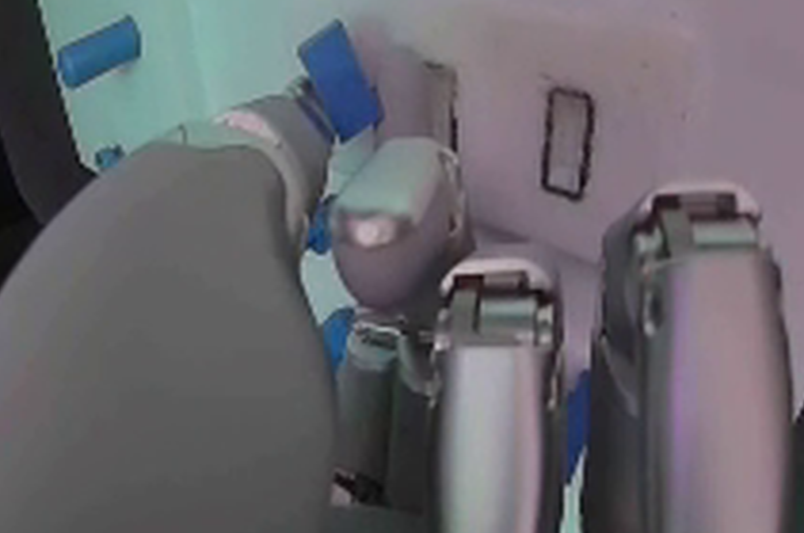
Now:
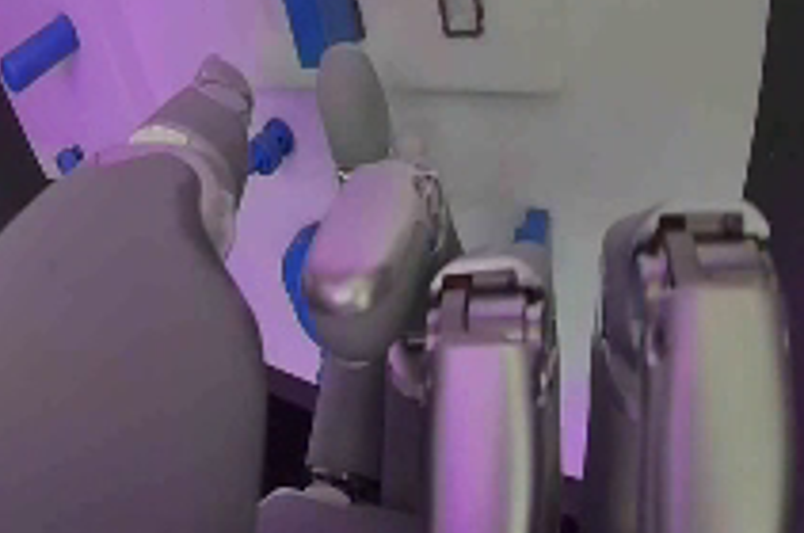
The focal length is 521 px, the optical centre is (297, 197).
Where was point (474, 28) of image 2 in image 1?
[574, 191]
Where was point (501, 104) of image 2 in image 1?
[580, 267]
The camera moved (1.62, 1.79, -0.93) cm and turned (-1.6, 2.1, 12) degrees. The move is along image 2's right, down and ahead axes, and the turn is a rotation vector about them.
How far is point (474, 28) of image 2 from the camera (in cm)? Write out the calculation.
Same point in image 1: (574, 191)
Lens distortion: too large to triangulate
Depth by eye ≈ 13.4 cm
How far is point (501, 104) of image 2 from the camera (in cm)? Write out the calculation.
Same point in image 1: (580, 267)
Lens distortion: too large to triangulate
Depth by eye ≈ 14.7 cm
